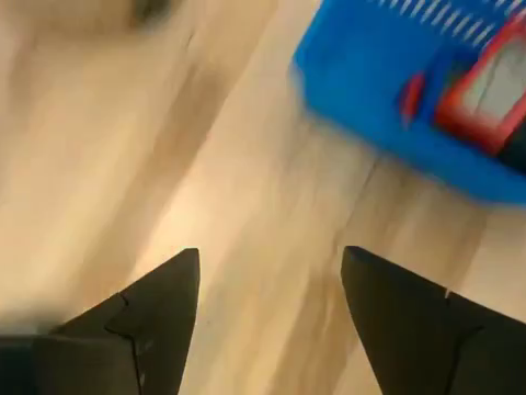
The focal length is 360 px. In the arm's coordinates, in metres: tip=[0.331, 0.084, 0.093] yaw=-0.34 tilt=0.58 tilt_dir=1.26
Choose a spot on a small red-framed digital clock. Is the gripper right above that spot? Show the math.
Small red-framed digital clock: pixel (488, 102)
Going straight down, the gripper lands at: (265, 273)
Error right in the picture ≈ 0.114 m
Error up in the picture ≈ 0.084 m
Picture right, in the arm's axes = (cos(yaw), sin(yaw)) = (cos(-0.34), sin(-0.34)) = (0.943, -0.333)
Picture up, in the arm's axes = (-sin(yaw), cos(yaw)) = (0.333, 0.943)
Move = error right × picture right + error up × picture up = 0.114 × (0.943, -0.333) + 0.084 × (0.333, 0.943) = (0.135, 0.041) m
New position = tip + move = (0.331, 0.084) + (0.135, 0.041) = (0.466, 0.125) m
Distance to move = √(0.135² + 0.041²) = 0.141 m
Lined up (within 0.02 m)? 0.141 ≥ 0.02, so no
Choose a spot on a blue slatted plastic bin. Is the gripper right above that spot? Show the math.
Blue slatted plastic bin: pixel (374, 42)
Going straight down, the gripper lands at: (265, 273)
Error right in the picture ≈ 0.073 m
Error up in the picture ≈ 0.148 m
Picture right, in the arm's axes = (cos(yaw), sin(yaw)) = (cos(-0.34), sin(-0.34)) = (0.943, -0.333)
Picture up, in the arm's axes = (-sin(yaw), cos(yaw)) = (0.333, 0.943)
Move = error right × picture right + error up × picture up = 0.073 × (0.943, -0.333) + 0.148 × (0.333, 0.943) = (0.118, 0.115) m
New position = tip + move = (0.331, 0.084) + (0.118, 0.115) = (0.449, 0.199) m
Distance to move = √(0.118² + 0.115²) = 0.165 m
Lined up (within 0.02 m)? 0.165 ≥ 0.02, so no
